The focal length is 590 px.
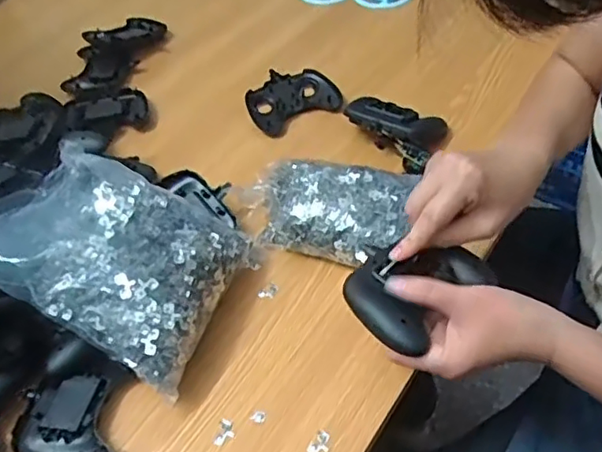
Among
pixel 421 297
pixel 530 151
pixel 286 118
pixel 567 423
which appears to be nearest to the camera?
pixel 421 297

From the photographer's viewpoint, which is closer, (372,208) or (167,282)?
(167,282)

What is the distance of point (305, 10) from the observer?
2.958 feet

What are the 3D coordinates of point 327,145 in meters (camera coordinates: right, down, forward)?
(0.035, -0.103, 0.760)

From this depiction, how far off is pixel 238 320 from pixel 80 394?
6.25 inches

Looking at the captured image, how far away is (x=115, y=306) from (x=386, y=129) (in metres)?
0.368

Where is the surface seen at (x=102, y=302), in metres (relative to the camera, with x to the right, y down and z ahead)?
(-0.168, 0.065, 0.508)

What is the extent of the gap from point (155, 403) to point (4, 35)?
82.3 cm

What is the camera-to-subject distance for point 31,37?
3.510ft

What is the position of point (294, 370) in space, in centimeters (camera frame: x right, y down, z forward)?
(-0.6, 13.3, 54.3)

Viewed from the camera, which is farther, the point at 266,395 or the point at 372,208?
the point at 372,208

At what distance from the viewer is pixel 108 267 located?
0.520 metres

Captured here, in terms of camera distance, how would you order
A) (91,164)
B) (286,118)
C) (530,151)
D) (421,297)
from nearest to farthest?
(421,297), (530,151), (91,164), (286,118)

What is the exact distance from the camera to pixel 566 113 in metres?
0.528

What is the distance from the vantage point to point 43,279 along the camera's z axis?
0.531m

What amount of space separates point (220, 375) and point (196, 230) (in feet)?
0.448

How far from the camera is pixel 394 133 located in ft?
2.283

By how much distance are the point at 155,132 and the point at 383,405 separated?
0.492 metres

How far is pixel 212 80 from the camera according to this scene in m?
0.845

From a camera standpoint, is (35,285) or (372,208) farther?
(372,208)

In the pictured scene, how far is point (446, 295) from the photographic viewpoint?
1.458 ft

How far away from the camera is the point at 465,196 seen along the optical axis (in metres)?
0.464

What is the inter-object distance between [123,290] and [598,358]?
1.264ft
